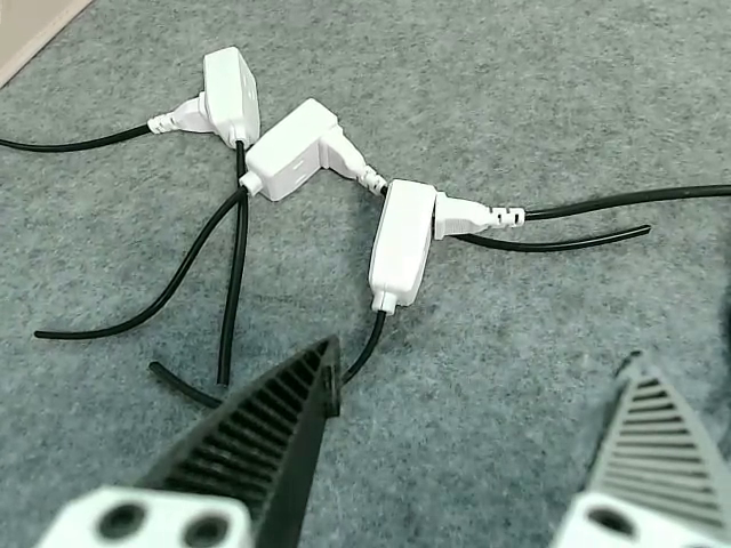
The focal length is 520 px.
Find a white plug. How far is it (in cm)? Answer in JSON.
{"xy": [224, 111], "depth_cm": 26.3}
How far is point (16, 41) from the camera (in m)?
0.327
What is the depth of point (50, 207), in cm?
27.3
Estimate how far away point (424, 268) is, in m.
0.231
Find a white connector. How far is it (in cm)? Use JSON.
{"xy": [308, 142], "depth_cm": 24.6}
